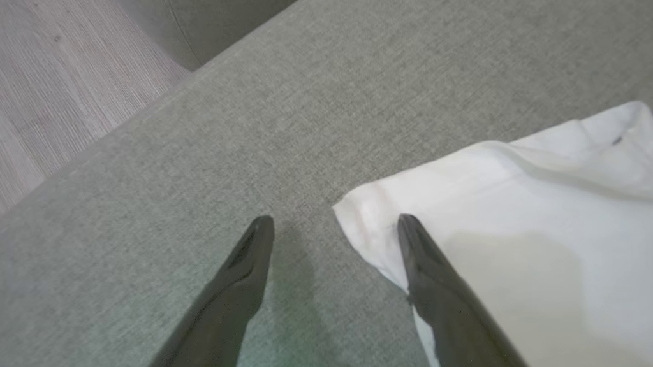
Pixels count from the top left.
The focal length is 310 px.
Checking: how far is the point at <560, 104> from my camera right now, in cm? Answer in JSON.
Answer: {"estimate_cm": 11.8}
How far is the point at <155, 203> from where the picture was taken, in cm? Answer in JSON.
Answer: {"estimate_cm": 12.0}
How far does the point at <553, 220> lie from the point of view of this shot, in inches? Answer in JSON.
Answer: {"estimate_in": 4.2}
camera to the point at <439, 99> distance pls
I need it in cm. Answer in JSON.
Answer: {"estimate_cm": 12.1}
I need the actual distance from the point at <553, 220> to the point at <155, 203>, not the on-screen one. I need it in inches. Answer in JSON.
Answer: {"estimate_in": 5.8}
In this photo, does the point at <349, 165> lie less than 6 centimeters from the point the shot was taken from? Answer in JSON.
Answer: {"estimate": false}
